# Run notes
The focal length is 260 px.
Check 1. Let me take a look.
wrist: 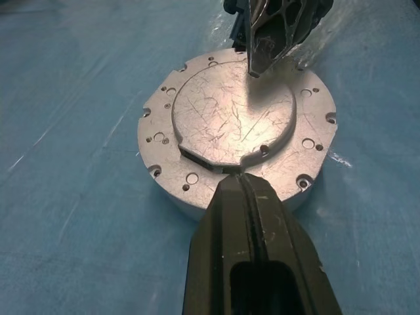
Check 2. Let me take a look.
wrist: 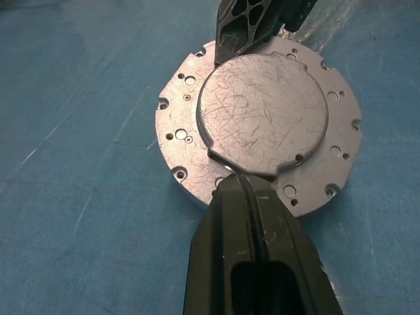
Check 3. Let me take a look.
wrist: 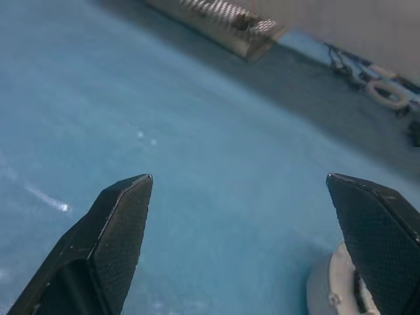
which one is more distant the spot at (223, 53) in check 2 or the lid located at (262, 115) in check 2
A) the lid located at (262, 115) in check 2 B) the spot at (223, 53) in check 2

B

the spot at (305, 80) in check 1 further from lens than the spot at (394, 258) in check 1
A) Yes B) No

A

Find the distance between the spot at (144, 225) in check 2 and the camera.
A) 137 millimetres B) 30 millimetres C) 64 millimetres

A

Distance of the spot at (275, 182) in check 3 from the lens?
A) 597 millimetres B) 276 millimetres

B

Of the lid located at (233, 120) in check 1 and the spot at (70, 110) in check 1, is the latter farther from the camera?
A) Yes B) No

A

